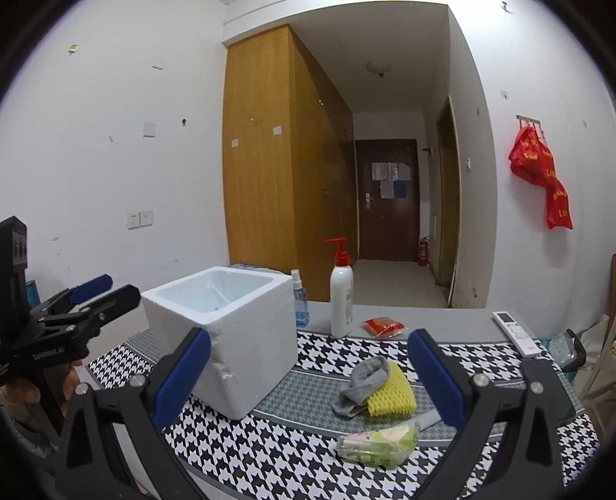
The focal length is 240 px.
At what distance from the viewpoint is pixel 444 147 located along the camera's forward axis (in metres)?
2.176

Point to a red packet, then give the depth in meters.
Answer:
(383, 327), 0.448 meters

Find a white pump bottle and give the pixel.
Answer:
(342, 296)

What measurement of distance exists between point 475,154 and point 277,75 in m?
1.524

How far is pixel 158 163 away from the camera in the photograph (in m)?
1.104

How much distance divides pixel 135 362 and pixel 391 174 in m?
3.942

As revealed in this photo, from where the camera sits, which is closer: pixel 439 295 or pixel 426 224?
pixel 439 295

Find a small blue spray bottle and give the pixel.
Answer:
[299,300]

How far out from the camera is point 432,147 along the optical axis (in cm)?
270.0

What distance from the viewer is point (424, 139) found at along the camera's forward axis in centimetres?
314.6

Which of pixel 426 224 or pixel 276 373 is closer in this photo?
pixel 276 373

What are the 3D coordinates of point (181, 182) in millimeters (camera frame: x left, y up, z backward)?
(813, 507, -1289)

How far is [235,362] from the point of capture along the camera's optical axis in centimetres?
25.0

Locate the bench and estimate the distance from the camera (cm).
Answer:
[443,319], 48.5 cm

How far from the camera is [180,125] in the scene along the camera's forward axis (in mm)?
1188

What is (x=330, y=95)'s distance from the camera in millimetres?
2225

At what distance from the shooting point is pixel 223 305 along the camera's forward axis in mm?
429

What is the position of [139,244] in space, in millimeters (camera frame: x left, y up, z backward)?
(926, 95, -1055)

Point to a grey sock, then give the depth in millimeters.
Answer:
(360, 380), 283 millimeters

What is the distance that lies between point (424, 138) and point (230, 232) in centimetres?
337.4

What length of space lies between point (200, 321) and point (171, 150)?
142.7 centimetres

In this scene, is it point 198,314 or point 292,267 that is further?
point 292,267

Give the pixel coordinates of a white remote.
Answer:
(516, 332)
